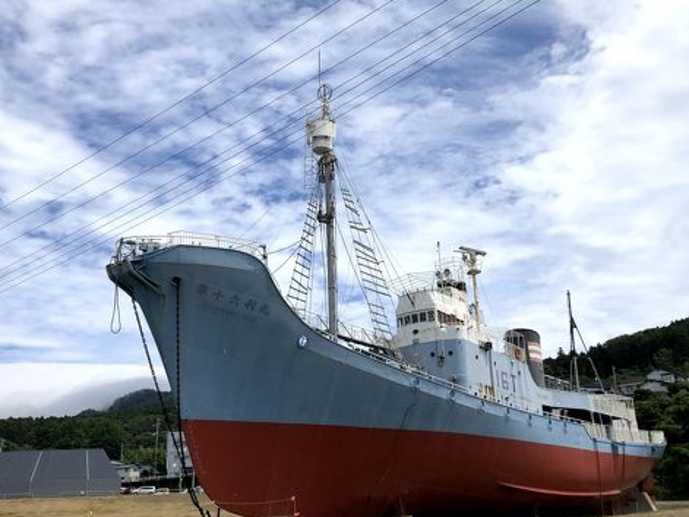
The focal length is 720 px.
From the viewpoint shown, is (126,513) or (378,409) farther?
(126,513)

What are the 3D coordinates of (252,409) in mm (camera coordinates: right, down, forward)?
(-2630, 4315, 20498)

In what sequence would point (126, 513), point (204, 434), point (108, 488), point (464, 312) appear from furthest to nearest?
point (108, 488)
point (126, 513)
point (464, 312)
point (204, 434)

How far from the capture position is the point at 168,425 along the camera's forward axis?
2104 cm

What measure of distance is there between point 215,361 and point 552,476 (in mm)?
16976

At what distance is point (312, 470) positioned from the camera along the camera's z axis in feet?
68.6

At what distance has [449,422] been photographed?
23.6m

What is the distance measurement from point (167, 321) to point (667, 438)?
52234 mm

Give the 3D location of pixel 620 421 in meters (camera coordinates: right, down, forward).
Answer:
(15.66, 9.22, 39.92)

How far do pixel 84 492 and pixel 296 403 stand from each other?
51599 millimetres

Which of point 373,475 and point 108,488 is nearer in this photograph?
point 373,475

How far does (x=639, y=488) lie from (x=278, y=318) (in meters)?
31.3

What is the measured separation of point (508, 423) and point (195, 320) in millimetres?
12733

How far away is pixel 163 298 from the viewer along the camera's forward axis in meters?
20.8

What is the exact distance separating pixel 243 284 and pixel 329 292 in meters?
4.82

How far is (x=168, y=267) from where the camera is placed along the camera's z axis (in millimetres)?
20457

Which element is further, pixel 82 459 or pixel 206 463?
pixel 82 459

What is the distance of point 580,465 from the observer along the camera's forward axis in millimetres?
32263

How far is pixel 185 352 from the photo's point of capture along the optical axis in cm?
2070

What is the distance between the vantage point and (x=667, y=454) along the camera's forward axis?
188 feet

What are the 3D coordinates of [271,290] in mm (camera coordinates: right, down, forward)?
(-2082, 932, 20553)

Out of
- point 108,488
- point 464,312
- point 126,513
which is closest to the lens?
point 464,312

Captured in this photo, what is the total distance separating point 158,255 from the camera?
806 inches
